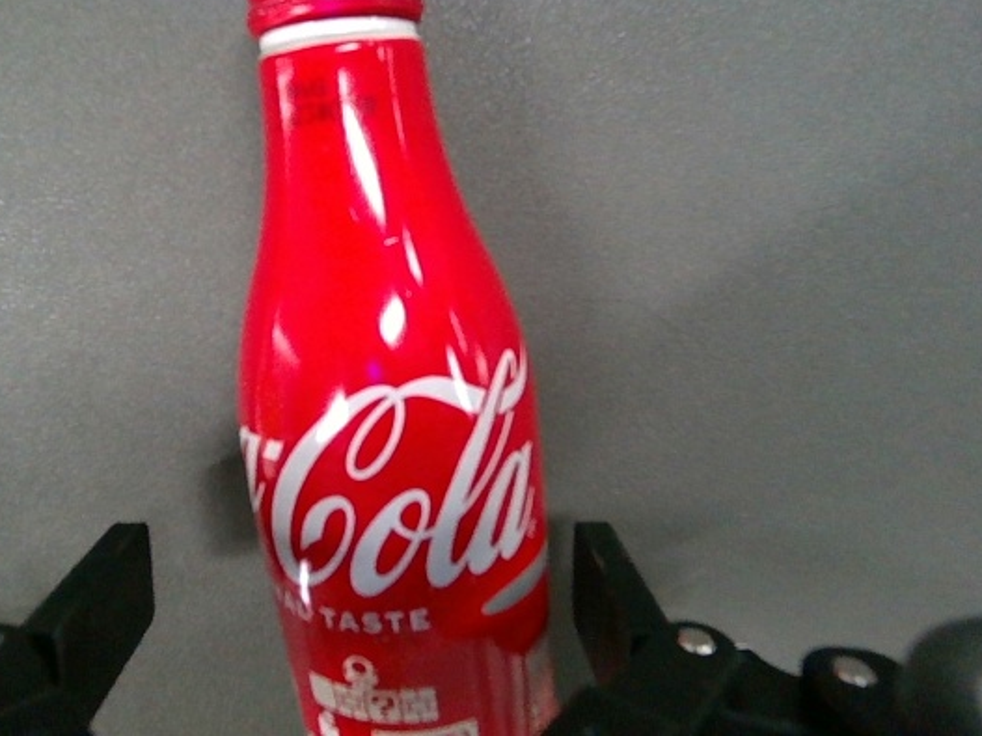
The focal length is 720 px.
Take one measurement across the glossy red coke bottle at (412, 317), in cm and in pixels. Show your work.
Physical size: about 4.4 cm
Endpoints: (243, 333), (514, 308)
Apparent size = sqrt((514 - 243)^2 + (333 - 308)^2) = 272 px
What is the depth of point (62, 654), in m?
0.105
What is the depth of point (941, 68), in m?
0.141
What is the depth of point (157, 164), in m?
0.147
